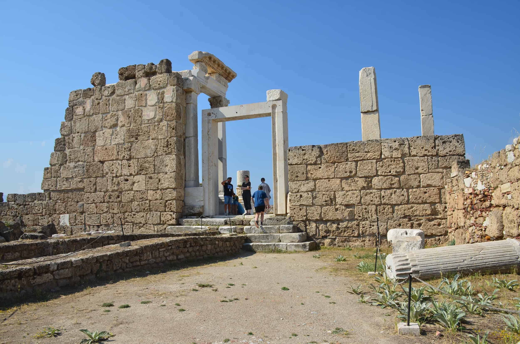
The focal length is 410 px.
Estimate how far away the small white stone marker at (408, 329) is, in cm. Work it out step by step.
Edges: (397, 327), (420, 329)
Physical span across the view ≈ 20.1 cm
Apparent span = √((420 − 397)² + (329 − 327)²) = 23 px
Depth = focal length × physical span / apparent span = 410 × 20.1 / 23 = 358.3 cm
